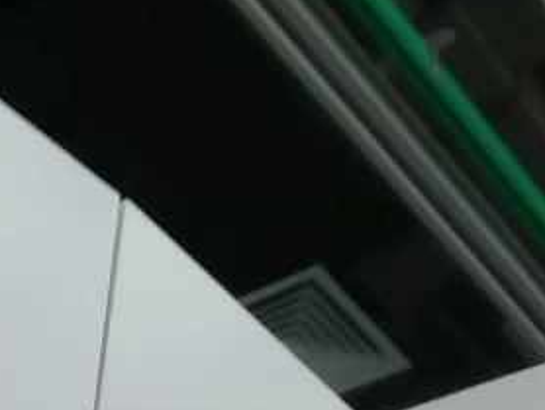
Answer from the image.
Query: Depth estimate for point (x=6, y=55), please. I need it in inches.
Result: The depth is 104.3 in.
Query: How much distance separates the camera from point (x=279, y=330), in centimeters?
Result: Point (x=279, y=330) sits about 327.0 cm away.
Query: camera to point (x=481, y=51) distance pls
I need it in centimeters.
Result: The camera is 265.4 cm from point (x=481, y=51).
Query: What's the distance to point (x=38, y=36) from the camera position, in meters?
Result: The depth is 2.616 m.
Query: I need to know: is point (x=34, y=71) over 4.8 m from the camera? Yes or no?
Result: No.
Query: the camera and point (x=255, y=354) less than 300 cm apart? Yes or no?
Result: Yes.
